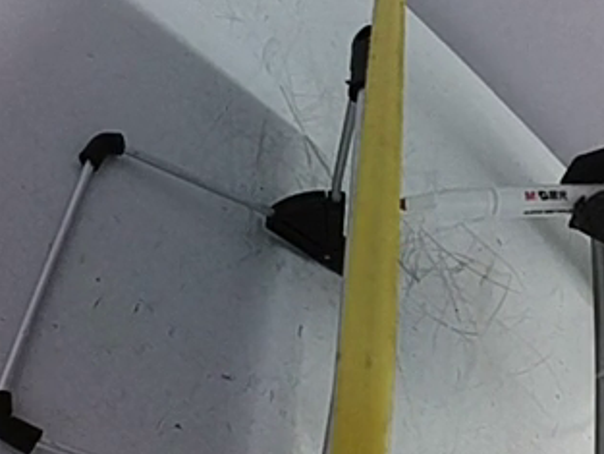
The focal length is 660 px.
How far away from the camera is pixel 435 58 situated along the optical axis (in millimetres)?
617

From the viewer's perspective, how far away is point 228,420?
10.88 inches

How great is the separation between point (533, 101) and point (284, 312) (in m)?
0.485

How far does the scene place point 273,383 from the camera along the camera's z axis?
0.301m

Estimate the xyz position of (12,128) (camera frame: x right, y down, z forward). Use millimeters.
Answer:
(-134, -43, 281)

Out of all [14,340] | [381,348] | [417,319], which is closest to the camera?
[381,348]

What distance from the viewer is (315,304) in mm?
345

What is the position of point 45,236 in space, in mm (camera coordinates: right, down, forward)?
(-109, 5, 267)

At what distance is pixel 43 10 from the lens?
32.8 cm

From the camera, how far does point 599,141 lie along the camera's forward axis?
696mm

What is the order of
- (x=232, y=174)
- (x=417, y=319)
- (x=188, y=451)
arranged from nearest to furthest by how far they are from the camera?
1. (x=188, y=451)
2. (x=232, y=174)
3. (x=417, y=319)

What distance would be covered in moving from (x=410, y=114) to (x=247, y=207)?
0.219m

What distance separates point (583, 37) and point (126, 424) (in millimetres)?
597

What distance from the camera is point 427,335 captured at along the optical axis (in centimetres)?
38.8

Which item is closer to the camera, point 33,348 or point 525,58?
point 33,348

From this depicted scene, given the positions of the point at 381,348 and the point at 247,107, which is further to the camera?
the point at 247,107

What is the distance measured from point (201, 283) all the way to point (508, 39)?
0.498 metres

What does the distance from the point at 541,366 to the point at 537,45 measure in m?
0.368

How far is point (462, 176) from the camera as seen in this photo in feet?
1.706

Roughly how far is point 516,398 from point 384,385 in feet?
1.242

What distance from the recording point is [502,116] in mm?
645

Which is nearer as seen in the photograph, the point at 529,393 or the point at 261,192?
the point at 261,192

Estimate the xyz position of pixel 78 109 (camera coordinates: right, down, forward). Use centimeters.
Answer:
(-11.2, -5.7, 31.2)
